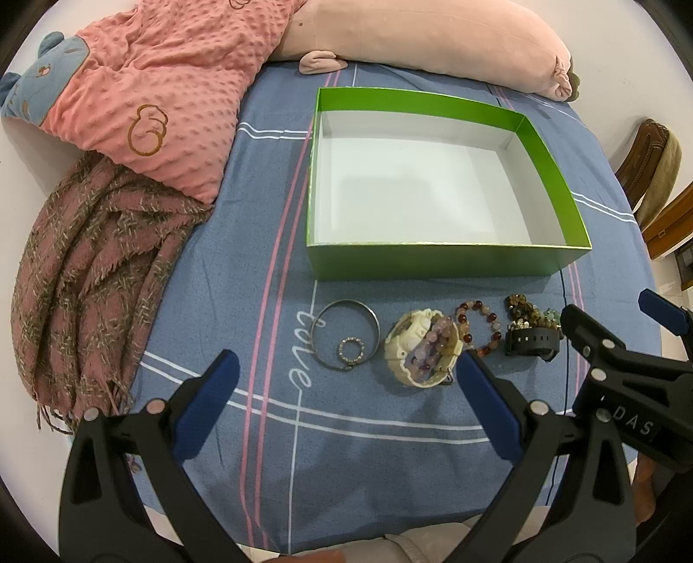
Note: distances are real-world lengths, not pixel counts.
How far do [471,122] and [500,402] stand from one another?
0.324 metres

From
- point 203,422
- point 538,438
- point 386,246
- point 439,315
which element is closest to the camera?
point 538,438

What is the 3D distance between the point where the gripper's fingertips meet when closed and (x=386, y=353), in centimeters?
7.6

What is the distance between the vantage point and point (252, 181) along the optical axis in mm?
274

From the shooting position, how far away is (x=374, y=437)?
0.618ft

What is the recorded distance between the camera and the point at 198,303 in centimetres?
22.6

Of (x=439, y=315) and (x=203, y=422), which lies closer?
(x=203, y=422)

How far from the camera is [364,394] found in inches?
7.94

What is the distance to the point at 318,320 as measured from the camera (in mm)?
223

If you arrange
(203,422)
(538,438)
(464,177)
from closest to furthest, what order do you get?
(538,438) < (203,422) < (464,177)

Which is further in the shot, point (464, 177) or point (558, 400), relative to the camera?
point (464, 177)

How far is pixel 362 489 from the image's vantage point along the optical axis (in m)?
0.171

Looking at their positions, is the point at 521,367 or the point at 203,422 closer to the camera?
the point at 203,422

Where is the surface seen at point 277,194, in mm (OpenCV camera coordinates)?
(-73, -87, 268)

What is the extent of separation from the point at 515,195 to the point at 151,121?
0.414m

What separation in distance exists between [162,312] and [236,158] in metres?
0.195

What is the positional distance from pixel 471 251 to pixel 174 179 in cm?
27.8

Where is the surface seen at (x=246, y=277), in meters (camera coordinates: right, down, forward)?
(-0.093, 0.001, 0.236)

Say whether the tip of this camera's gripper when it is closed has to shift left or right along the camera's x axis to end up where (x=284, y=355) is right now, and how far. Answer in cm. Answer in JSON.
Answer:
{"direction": "left", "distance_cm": 5.1}

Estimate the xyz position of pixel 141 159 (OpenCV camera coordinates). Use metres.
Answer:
(-0.191, -0.109, 0.176)

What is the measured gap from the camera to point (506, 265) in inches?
8.24

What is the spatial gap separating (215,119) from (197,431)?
12.06 inches

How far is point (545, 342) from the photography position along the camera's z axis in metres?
0.174

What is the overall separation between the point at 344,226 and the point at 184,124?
7.97 inches

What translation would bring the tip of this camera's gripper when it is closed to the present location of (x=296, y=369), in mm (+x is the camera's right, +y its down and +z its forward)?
(-41, 43, 78)

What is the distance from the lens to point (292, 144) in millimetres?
296

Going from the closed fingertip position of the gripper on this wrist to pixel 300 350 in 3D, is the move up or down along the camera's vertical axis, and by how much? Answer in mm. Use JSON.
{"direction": "down", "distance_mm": 27}
